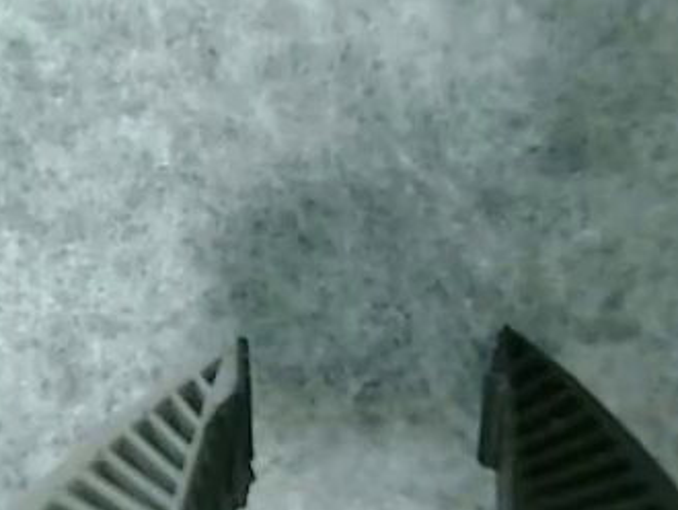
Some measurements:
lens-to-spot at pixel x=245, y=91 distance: 12 centimeters
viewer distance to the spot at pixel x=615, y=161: 11 centimeters
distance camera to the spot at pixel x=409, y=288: 12 centimeters
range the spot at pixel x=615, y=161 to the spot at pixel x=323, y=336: 4 centimeters
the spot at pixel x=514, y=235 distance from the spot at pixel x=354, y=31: 3 centimeters
